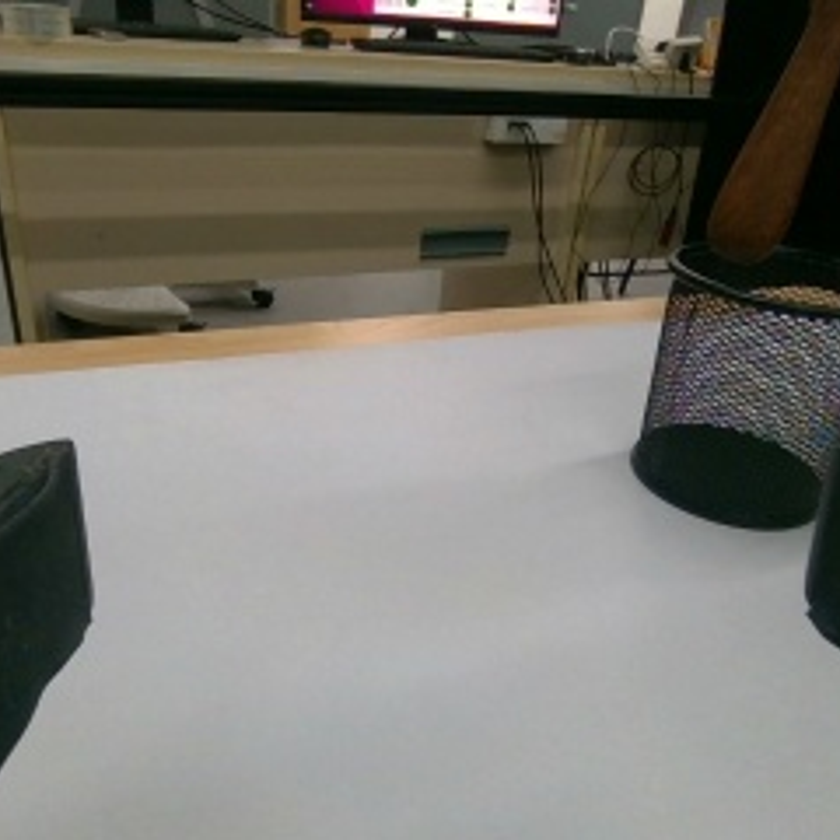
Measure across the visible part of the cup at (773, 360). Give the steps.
True span ≈ 12.5 cm
Endpoints: (741, 526), (796, 248)
Apparent span = √((796 − 741)² + (526 − 248)²) = 283 px
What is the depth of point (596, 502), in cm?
32.7
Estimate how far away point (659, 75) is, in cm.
148.6
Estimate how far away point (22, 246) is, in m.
1.333
